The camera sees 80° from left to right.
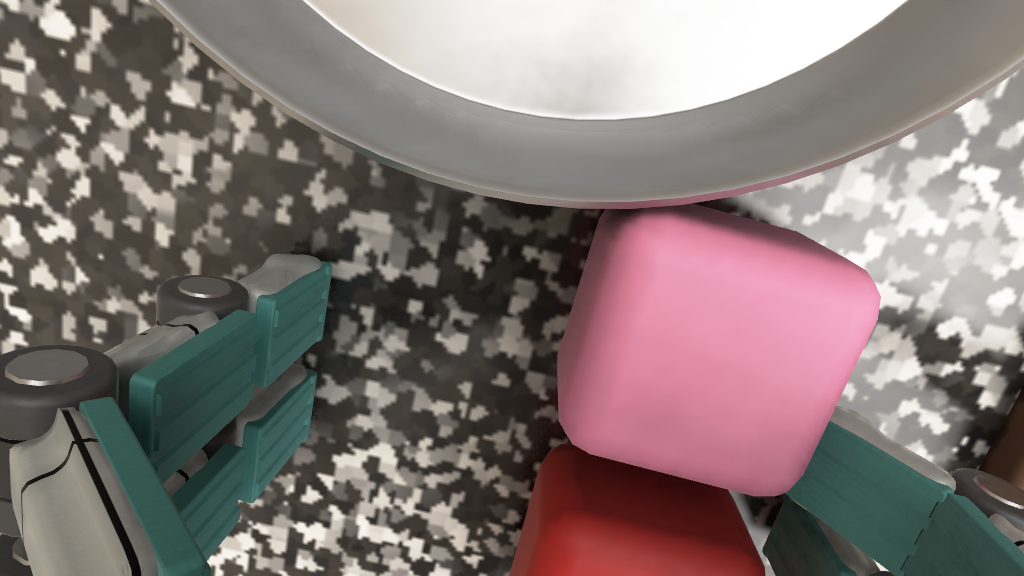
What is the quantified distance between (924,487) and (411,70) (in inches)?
4.81

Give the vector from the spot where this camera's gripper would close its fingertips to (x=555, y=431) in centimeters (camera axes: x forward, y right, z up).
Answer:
(0.7, 0.0, -0.5)

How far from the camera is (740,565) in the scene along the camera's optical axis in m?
0.120

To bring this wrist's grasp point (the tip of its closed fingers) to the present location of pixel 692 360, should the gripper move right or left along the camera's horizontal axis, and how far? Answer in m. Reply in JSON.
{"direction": "right", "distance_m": 0.020}

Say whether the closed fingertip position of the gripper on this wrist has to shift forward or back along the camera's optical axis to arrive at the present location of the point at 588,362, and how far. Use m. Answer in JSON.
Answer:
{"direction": "back", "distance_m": 0.038}

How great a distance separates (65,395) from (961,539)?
0.131m

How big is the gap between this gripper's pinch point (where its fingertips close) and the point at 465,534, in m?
0.046

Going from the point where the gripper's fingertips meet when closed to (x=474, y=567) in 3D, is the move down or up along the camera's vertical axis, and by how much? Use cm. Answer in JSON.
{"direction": "down", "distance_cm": 4.6}

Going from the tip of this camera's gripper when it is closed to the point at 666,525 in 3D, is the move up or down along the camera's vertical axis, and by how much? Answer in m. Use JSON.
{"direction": "down", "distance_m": 0.018}

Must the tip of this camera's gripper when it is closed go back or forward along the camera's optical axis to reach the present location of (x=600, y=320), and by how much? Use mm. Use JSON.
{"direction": "back", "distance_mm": 40}

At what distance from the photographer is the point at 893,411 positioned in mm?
145

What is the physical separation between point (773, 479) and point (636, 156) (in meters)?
0.063

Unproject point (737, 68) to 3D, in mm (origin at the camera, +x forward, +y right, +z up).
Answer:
(120, 44, 43)

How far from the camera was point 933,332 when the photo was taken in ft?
0.455

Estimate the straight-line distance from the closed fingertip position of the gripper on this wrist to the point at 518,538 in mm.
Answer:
41

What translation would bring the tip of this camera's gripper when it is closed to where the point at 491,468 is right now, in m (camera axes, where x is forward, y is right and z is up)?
(0.011, -0.016, -0.016)

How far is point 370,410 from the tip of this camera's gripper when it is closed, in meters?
0.047

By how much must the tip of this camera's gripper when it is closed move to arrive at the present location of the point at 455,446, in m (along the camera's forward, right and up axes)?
(0.010, -0.025, -0.010)

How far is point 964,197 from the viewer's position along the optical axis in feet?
0.424

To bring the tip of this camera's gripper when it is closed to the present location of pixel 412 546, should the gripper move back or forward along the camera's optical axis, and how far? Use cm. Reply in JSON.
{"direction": "forward", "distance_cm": 2.0}
